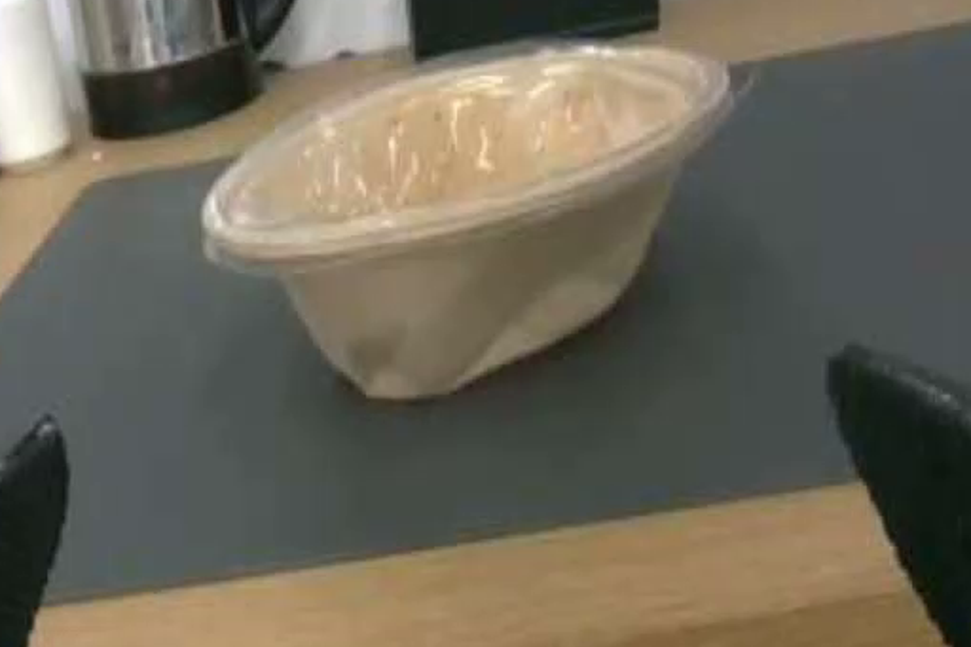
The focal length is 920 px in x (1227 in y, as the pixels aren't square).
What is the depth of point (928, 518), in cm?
9.8
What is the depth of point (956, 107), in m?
0.49
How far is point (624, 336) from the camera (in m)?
0.35
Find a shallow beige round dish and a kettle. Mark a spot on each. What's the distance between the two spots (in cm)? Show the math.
Shallow beige round dish: pixel (458, 217), depth ≈ 27.9 cm
Kettle: pixel (173, 21), depth ≈ 71.2 cm
Offset in the image plane ≈ 23.4 cm
Depth offset = 71.2 − 27.9 = 43.3 cm
Total distance = √(offset in the image plane² + depth offset²) = √(23.4² + 43.3²) = 49.2 cm
